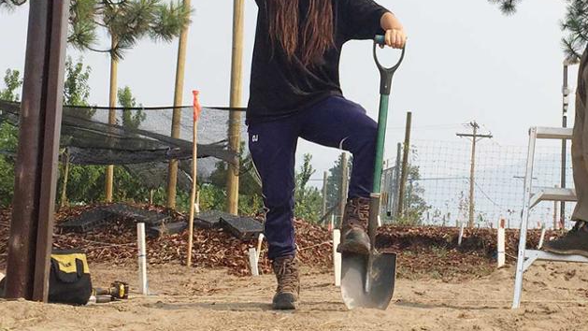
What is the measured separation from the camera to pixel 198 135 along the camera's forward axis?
896cm

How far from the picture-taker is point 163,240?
770 centimetres

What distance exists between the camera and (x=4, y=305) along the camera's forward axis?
384cm

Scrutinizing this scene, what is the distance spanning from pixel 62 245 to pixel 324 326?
433 centimetres

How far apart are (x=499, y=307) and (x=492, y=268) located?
7.84ft

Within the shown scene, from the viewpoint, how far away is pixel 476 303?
490 centimetres

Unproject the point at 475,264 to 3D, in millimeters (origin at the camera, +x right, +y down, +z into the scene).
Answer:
(1202, 654, 7278)

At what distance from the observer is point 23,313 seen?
371cm

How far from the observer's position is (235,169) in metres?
8.99

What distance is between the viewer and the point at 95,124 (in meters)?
8.21

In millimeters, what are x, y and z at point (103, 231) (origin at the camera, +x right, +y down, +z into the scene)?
(-1356, 465, 8077)

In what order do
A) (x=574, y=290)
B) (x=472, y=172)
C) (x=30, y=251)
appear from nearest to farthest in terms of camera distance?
(x=30, y=251) → (x=574, y=290) → (x=472, y=172)

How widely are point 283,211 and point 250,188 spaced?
5.16 m

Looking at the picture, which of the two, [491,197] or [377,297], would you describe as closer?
[377,297]

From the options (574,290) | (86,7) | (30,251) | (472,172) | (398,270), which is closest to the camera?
(30,251)

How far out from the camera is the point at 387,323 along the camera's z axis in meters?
3.69

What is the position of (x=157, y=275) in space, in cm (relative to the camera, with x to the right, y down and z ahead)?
(-77, 62, 642)

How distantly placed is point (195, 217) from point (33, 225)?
3.85 meters

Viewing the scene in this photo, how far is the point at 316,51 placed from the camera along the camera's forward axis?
4.16 meters

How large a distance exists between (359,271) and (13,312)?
1.27m

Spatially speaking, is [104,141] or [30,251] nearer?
[30,251]

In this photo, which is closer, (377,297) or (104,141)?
(377,297)

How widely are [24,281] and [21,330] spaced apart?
727 millimetres
